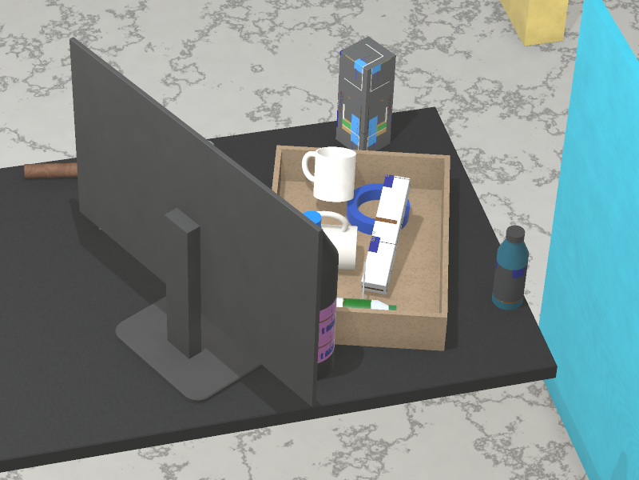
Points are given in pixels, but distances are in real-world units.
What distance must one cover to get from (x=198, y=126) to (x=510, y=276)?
1.67m

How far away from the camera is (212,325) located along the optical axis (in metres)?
3.48

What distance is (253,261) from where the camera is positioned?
125.02 inches

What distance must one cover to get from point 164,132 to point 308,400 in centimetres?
45.6

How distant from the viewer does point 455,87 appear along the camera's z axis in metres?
5.15

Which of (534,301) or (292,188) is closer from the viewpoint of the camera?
(292,188)

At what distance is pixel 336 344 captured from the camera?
11.378 ft

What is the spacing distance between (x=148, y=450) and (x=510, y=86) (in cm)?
143.3

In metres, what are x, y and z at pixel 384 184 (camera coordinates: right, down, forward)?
(0.109, -0.093, 3.588)

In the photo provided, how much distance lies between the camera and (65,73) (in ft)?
16.88

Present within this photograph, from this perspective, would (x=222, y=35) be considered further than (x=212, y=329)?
Yes

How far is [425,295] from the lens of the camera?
3.55 m

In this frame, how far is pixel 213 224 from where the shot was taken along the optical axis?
126.71 inches

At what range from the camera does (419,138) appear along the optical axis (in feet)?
12.65

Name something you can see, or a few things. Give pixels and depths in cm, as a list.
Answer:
- mug (331, 173): 363.6 cm

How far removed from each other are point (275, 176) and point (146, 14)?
1.77 metres

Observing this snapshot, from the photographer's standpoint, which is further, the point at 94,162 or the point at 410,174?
the point at 410,174

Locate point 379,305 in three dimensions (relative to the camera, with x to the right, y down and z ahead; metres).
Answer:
(0.097, 0.105, 3.474)
